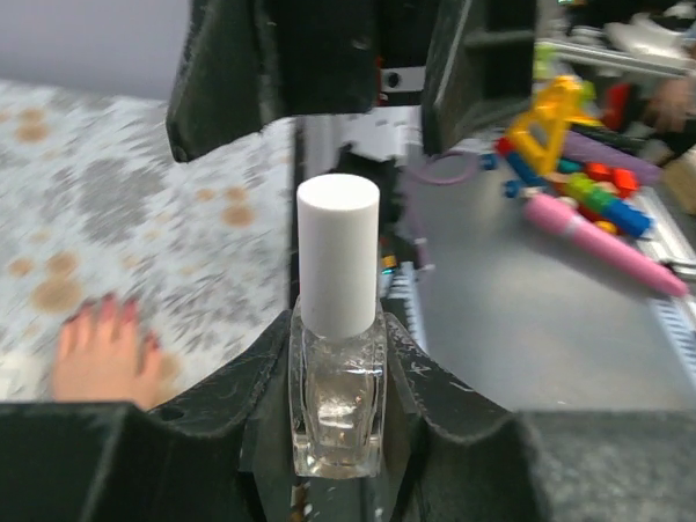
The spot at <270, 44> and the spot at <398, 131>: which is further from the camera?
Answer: The spot at <398, 131>
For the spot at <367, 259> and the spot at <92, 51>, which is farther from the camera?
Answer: The spot at <92, 51>
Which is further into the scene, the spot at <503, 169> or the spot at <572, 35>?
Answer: The spot at <572, 35>
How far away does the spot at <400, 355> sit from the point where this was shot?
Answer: 106 mm
